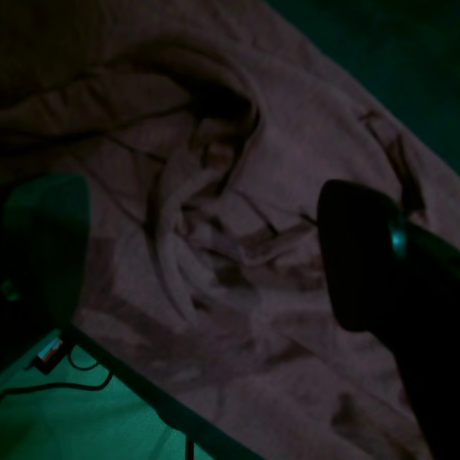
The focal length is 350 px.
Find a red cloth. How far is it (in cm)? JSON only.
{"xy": [174, 98], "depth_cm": 19.9}
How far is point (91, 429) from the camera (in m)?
0.96
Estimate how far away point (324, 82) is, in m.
0.20
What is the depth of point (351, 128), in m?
0.20
